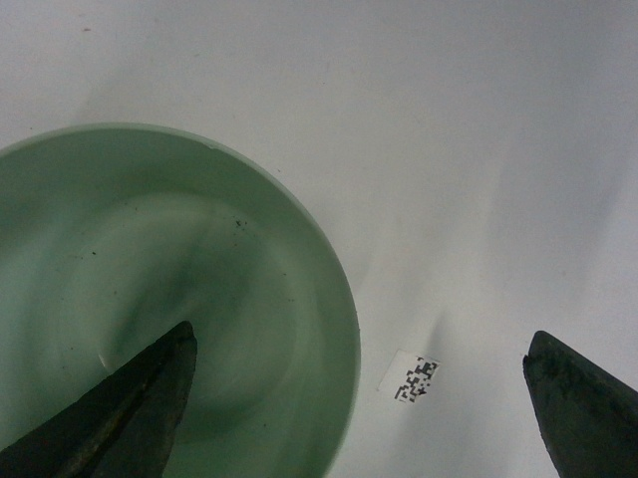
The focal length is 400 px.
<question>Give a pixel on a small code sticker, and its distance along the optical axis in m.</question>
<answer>x=414, y=376, 0.149 meters</answer>
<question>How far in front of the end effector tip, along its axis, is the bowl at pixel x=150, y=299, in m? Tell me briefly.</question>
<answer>0.036 meters forward.</answer>
